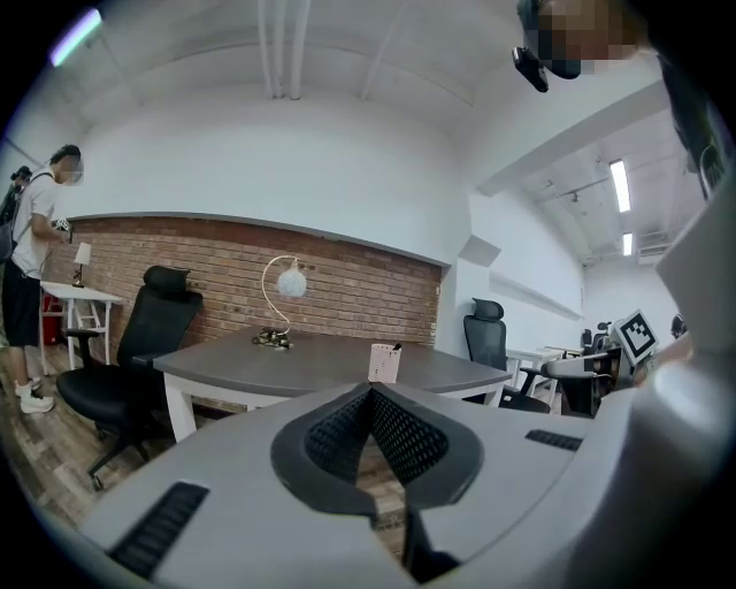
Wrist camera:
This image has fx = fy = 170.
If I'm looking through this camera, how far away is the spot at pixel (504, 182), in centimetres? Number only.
111.7
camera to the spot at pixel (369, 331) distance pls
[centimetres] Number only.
125.6
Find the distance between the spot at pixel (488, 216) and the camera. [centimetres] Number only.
127.3
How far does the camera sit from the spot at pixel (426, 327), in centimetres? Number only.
141.0
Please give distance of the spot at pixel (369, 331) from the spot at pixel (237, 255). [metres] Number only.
1.084
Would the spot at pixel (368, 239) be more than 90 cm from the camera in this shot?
yes
